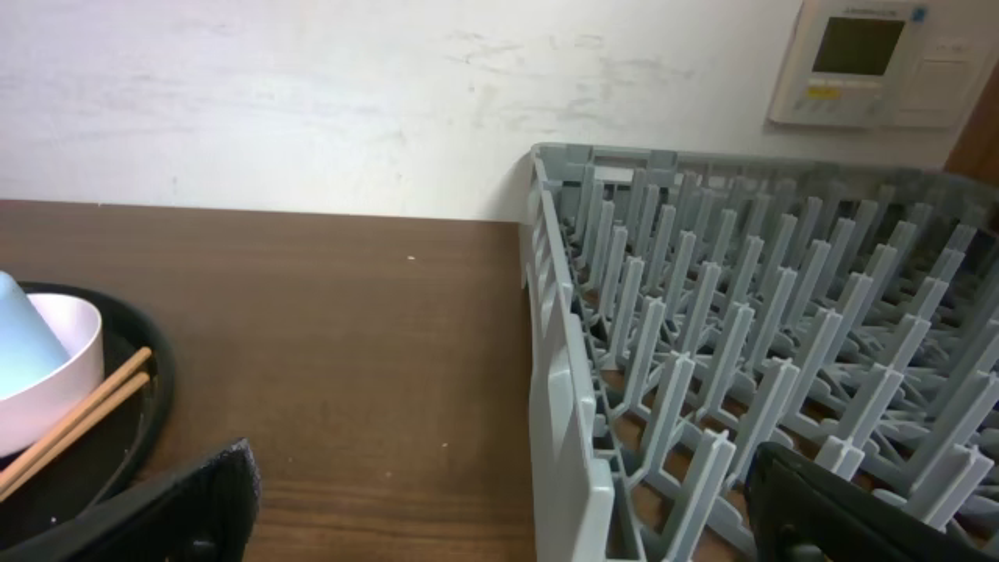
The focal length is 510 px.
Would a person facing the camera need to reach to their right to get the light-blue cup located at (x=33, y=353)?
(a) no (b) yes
b
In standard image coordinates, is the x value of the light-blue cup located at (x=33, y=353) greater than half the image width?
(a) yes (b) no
b
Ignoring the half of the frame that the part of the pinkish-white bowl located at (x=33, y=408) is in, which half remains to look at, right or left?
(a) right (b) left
a
